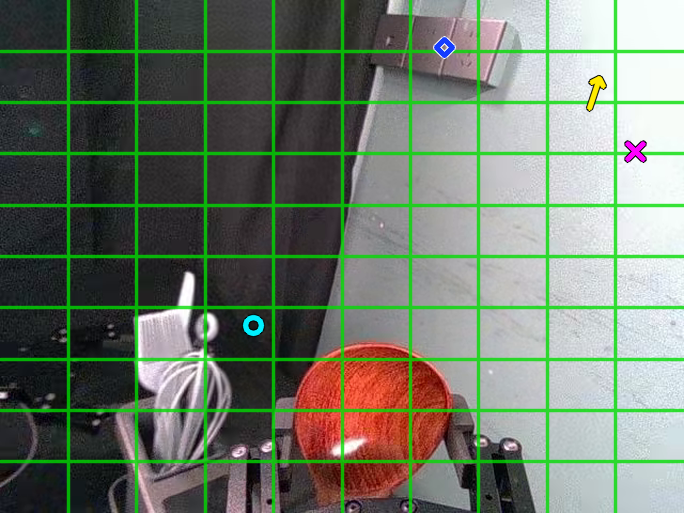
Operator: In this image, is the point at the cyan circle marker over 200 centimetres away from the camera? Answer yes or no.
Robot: No.
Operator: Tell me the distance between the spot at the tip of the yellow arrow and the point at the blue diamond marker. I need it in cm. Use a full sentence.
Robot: The spot at the tip of the yellow arrow and the point at the blue diamond marker sit about 24.2 centimetres from each other.
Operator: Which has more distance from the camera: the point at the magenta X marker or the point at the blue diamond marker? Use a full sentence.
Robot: Comparing the point at the blue diamond marker with the point at the magenta X marker, the object at greater depth is the point at the blue diamond marker.
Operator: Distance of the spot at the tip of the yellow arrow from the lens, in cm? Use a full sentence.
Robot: The spot at the tip of the yellow arrow is at a depth of 56.0 centimetres.
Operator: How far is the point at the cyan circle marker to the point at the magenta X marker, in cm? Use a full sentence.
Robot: The segment joining the point at the cyan circle marker and the point at the magenta X marker has a length of 81.0 centimetres.
